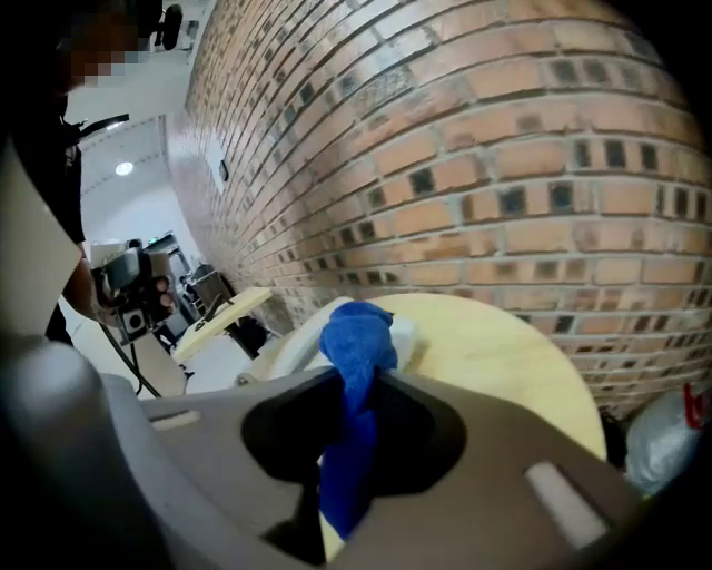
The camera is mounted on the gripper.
Seen from the camera, of the cloth at (357, 345) and the phone at (293, 345) the further one is the phone.
Between the point at (307, 169) and the point at (266, 188), the lens is nearest to the point at (307, 169).
Of the point at (266, 365) and the point at (296, 360), nearest the camera position is the point at (296, 360).
The camera's distance to the point at (259, 322) comes out to 206.8 centimetres.
Seen from the camera, the point at (431, 143) lies at a depth of 21.1 centimetres.
The photo places the point at (310, 344) at a depth of 23.6 centimetres.
The point at (259, 322) and the phone at (293, 345) are 224.8 centimetres apart.
